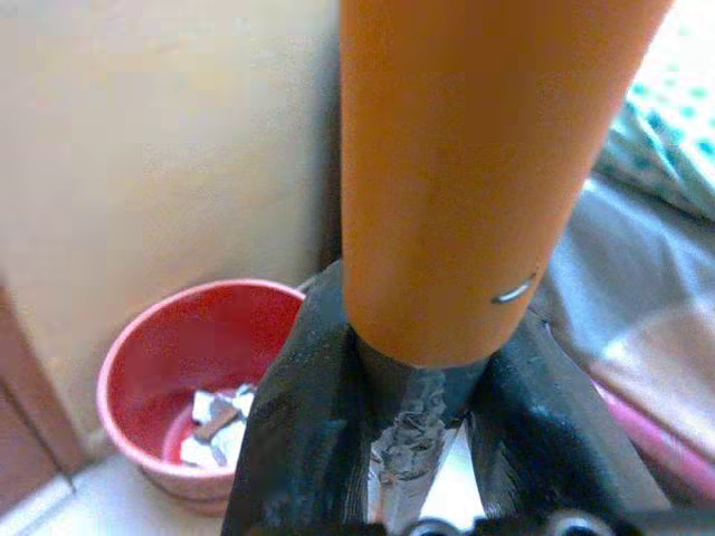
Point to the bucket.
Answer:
(167, 369)

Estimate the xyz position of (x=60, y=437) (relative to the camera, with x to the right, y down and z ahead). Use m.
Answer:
(-0.418, 0.237, 0.623)

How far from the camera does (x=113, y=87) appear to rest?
0.405m

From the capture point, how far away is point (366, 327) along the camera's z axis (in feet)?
0.203

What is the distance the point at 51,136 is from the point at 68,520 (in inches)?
22.23

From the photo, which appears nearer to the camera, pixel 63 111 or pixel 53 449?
pixel 63 111

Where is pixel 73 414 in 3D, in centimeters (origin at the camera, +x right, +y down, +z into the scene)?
(-40.3, 20.7, 62.6)

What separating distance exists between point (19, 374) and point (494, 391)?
60.7cm

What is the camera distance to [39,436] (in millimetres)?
593

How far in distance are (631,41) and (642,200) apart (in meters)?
0.567

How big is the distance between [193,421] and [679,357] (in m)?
0.689

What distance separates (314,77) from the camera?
59.4cm

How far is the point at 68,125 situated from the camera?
0.395 metres

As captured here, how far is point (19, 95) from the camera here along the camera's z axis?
35.4 cm

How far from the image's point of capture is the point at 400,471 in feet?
0.279

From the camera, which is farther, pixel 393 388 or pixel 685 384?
pixel 685 384

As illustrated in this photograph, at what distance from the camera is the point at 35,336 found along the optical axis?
501 millimetres

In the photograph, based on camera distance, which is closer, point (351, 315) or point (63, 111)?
point (351, 315)
